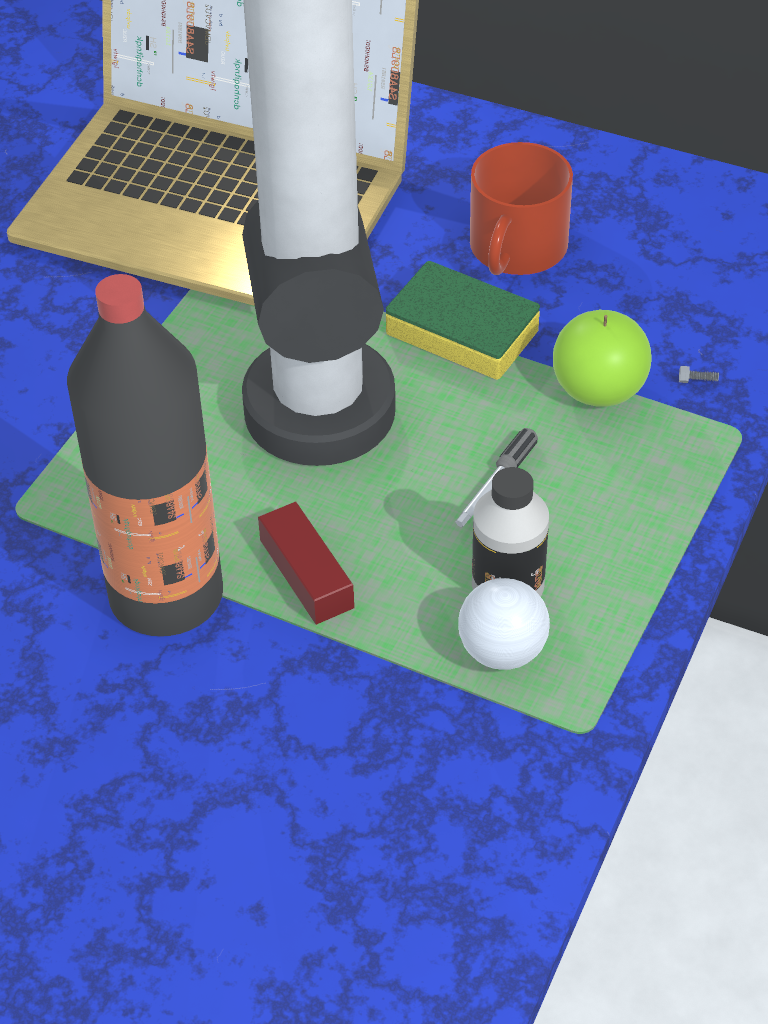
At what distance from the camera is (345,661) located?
1.49 metres

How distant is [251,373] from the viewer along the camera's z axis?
1.64 m

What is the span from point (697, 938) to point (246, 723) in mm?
918

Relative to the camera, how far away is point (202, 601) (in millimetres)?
1500

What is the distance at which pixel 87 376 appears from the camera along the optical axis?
1334 millimetres

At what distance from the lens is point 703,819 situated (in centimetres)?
229.9

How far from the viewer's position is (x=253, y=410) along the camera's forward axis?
1.61 m

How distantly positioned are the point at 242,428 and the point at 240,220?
24.5 centimetres

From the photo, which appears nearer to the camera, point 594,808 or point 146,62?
point 594,808

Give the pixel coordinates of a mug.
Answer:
(520, 227)

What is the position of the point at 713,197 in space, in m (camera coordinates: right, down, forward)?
(0.300, -0.287, 1.833)

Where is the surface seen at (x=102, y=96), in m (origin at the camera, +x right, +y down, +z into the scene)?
(-0.273, -0.402, 1.947)

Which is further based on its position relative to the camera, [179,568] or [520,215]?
[520,215]

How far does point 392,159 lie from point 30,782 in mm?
707

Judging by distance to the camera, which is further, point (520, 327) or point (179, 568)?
point (520, 327)

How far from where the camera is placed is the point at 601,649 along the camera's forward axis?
4.903ft

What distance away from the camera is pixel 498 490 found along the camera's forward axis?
144.6 centimetres

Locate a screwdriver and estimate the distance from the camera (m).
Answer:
(504,460), 1.599 m

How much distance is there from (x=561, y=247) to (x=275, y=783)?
59.5 cm
